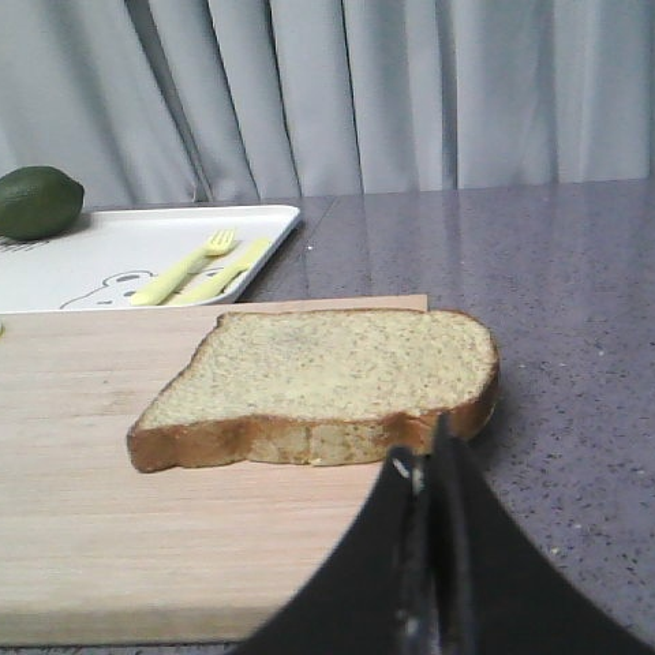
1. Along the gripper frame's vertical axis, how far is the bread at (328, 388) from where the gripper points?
down by 2.2 inches
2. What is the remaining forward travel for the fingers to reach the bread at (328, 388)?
about 5.9 inches
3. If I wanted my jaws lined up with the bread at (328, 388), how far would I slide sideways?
left by 1.6 inches
